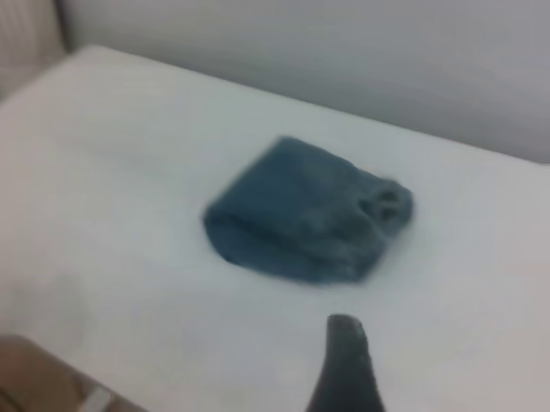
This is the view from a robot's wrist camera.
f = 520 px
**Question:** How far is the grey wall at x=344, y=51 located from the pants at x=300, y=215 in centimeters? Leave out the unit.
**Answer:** 38.0

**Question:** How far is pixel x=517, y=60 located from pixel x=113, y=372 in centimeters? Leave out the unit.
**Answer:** 71.2

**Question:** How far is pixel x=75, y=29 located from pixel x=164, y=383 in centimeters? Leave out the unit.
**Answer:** 91.8

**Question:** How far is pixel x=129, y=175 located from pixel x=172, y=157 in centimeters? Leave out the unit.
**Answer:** 7.6

